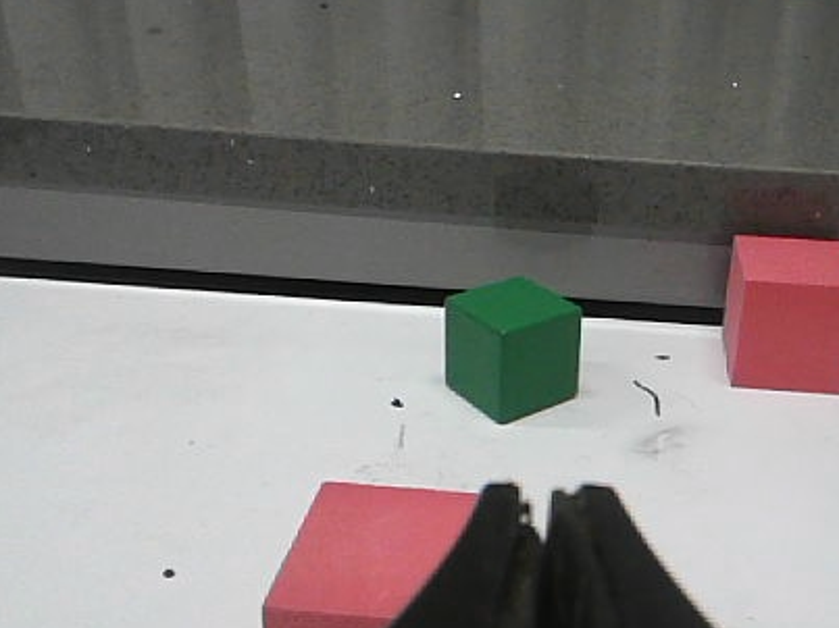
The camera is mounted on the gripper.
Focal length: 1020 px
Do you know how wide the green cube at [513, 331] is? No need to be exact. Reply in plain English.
It measures about 6cm.
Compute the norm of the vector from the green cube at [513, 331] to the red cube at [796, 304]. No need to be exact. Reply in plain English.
My estimate is 14cm.
